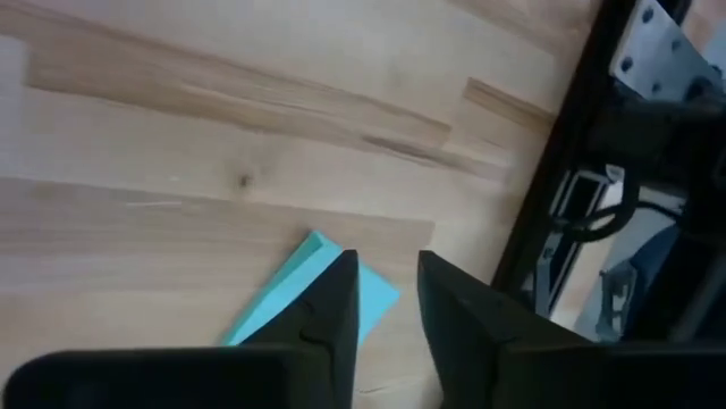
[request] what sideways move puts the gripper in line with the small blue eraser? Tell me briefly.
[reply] Best guess: 3.4 centimeters left.
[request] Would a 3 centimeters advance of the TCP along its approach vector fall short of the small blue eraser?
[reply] Yep.
